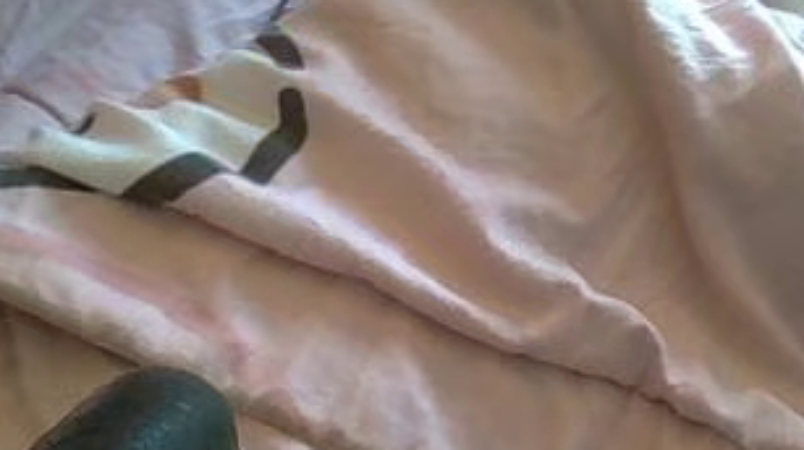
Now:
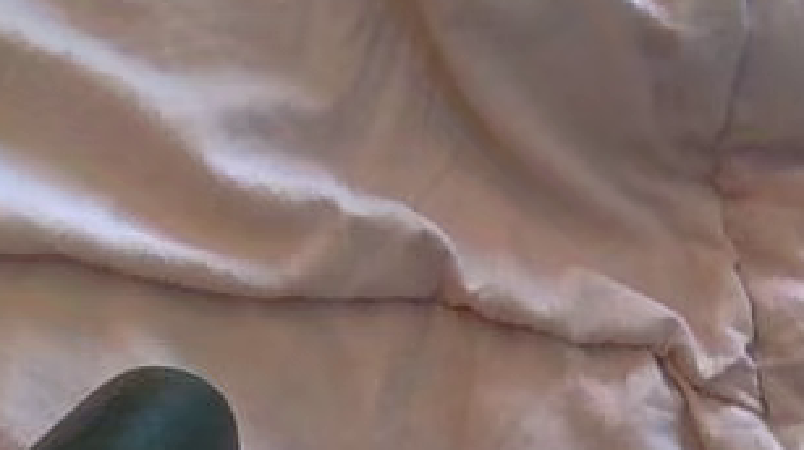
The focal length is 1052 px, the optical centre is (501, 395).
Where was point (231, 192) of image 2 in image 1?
[498, 262]
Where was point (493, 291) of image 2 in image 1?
[688, 388]
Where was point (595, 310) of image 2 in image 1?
[768, 424]
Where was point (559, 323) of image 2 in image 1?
[736, 426]
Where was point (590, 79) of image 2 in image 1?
[797, 243]
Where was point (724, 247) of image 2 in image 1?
out of view
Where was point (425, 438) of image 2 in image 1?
out of view
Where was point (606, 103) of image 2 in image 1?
out of view
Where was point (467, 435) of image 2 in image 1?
out of view
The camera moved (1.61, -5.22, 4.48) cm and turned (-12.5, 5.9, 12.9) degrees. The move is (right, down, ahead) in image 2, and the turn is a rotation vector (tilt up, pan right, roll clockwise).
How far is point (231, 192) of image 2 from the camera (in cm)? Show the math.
Same point in image 1: (498, 262)
Lens distortion: small
With the camera's turn undone = (498, 262) rotated by (12.5, -5.9, -12.9) degrees = (328, 35)
Parallax in y = 35 − 192 = -157 px
Pixels from centre = 35 − 395 = -360 px
Depth = (focal length × move down − pixels from centre × move ahead) ÷ parallax = (1052 × (-5.22) − (-360) × 4.48) ÷ (-157) = (-5491.44 − (-1612.8)) ÷ (-157) = -3878.64 ÷ (-157) = 24.7 cm
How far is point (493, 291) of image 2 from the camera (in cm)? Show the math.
Same point in image 1: (688, 388)
Lens distortion: small
With the camera's turn undone = (688, 388) rotated by (12.5, -5.9, -12.9) degrees = (550, 127)
Parallax in y = 127 − 291 = -164 px
Pixels from centre = 127 − 395 = -268 px
Depth = (focal length × move down − pixels from centre × move ahead) ÷ parallax = (1052 × (-5.22) − (-268) × 4.48) ÷ (-164) = (-5491.44 − (-1200.64)) ÷ (-164) = -4290.8 ÷ (-164) = 26.2 cm
